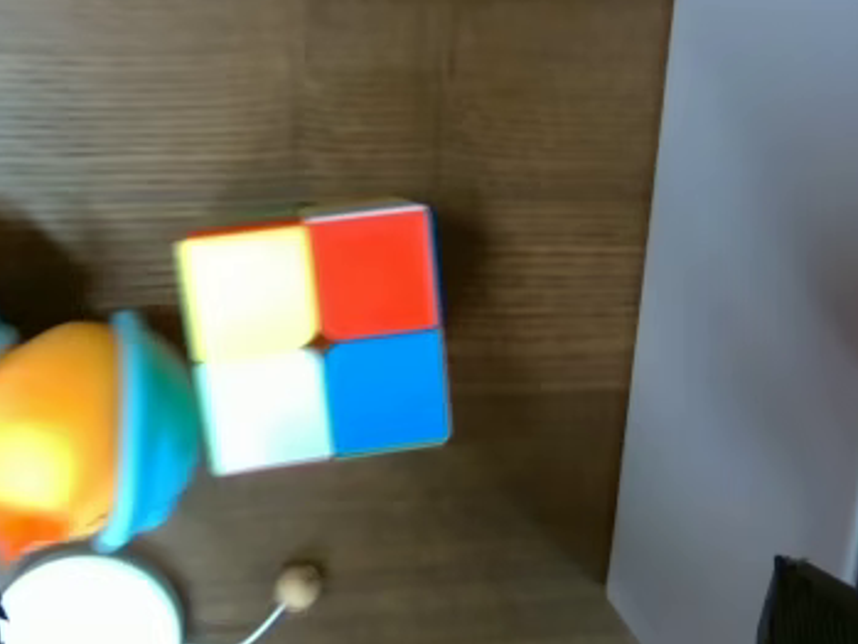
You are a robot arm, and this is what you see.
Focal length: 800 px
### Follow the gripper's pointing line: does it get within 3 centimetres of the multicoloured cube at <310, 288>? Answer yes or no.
yes

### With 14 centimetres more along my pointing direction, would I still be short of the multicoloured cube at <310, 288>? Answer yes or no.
no

